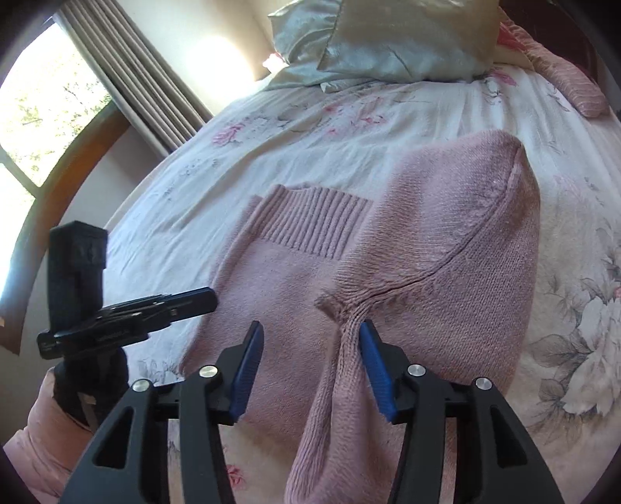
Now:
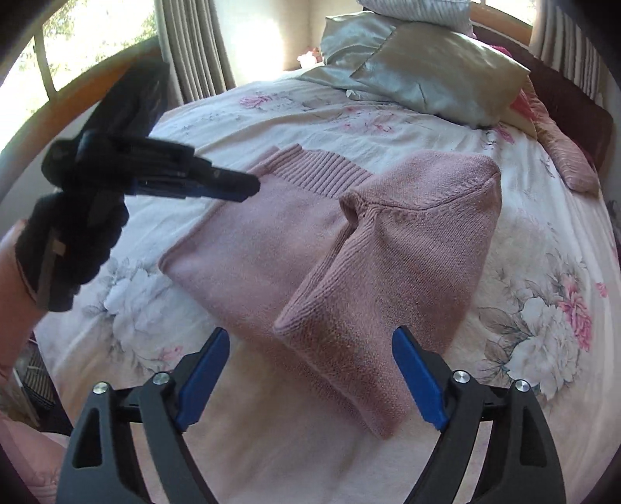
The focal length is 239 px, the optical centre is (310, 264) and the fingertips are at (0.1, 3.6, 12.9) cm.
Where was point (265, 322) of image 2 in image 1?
[292, 431]
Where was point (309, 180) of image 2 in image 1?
[302, 236]
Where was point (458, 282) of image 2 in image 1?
[491, 368]
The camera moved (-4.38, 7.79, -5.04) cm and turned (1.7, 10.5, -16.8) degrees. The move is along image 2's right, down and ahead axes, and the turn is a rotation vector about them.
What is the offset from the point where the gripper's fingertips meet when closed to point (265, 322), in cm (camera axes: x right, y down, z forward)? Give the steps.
In image 1: (292, 431)
Lens distortion: too large to triangulate
Estimated depth ≈ 20.0 cm
Right of the camera ≈ -3.9 cm
Down from the camera ≈ 5.0 cm
From the fingertips = (right, down, depth) - fingertips = (-3.9, 5.0, 20.0) - (0.1, 3.6, 12.9) = (-4.0, 1.4, 7.1) cm
Between the fingers? no
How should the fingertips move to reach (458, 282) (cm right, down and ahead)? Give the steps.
In image 1: (491, 368)
Lens distortion: too large to triangulate
Estimated depth ≈ 16.2 cm
Right of the camera ≈ 11.7 cm
Down from the camera ≈ 1.4 cm
From the fingertips = (right, down, depth) - fingertips = (11.7, 1.4, 16.2) - (0.1, 3.6, 12.9) = (11.6, -2.2, 3.3) cm
Between the fingers? no
